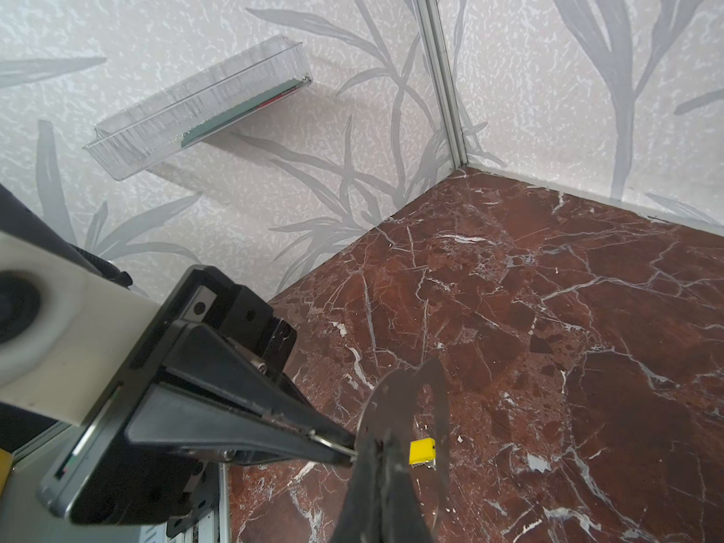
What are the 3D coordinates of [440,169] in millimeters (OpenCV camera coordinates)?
(216, -260, 830)

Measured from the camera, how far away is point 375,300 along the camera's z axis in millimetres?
563

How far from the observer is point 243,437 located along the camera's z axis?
111mm

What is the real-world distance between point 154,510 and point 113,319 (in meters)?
0.08

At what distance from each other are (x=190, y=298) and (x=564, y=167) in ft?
2.17

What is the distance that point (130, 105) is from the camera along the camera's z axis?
21.55 inches

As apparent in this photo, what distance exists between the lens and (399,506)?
64 mm

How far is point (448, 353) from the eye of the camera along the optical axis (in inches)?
16.69

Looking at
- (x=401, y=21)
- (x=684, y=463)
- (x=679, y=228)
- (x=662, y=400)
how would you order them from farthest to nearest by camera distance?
(x=401, y=21)
(x=679, y=228)
(x=662, y=400)
(x=684, y=463)

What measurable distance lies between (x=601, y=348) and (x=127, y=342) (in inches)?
17.19

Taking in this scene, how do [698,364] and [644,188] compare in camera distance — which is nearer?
[698,364]

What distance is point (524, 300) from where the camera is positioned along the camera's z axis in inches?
16.91

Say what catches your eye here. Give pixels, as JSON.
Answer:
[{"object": "flat grey plate", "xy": [388, 398]}]

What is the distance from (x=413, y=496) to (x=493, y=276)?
1.530 ft

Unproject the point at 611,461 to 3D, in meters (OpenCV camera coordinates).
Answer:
(0.234, 0.166, 0.272)

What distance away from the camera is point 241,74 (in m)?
0.51

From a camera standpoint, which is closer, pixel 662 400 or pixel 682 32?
pixel 662 400

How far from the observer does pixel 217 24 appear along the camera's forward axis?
0.55 metres
